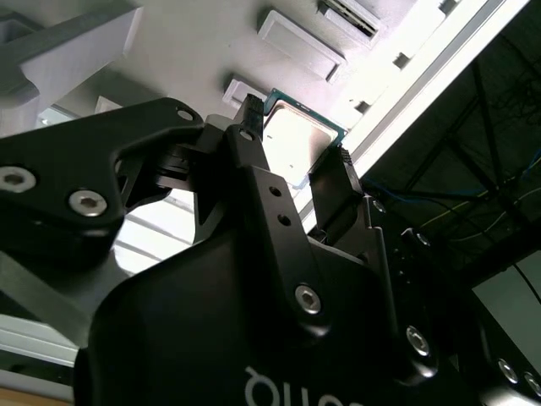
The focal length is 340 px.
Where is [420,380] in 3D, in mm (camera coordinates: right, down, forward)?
(32, 38, 70)

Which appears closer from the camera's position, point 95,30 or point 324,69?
point 95,30

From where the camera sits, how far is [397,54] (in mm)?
229

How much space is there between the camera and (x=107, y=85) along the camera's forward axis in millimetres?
234

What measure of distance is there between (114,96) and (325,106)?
0.152 m

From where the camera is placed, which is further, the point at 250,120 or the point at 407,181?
the point at 407,181

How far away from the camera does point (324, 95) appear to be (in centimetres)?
23.7

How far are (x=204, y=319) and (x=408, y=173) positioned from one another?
1.313 m

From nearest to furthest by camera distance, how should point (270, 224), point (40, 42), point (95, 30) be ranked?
point (270, 224)
point (40, 42)
point (95, 30)

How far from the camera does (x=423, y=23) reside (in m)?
0.216

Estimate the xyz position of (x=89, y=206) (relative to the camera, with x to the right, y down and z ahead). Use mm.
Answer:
(-34, 1, 64)

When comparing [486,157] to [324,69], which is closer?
[324,69]

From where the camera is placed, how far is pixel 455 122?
1.130 meters

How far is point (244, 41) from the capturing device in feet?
0.707

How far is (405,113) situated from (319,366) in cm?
23.3

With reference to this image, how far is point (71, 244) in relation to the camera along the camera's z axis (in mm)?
61

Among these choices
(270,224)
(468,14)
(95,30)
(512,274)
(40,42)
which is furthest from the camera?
(512,274)

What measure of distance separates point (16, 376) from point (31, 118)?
3.605 feet

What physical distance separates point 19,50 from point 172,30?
116 millimetres

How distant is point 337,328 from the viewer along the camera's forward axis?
0.242 feet

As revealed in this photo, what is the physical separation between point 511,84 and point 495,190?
0.411 m

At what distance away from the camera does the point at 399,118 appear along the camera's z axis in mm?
256

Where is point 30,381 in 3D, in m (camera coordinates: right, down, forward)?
(-0.646, 0.488, 0.896)
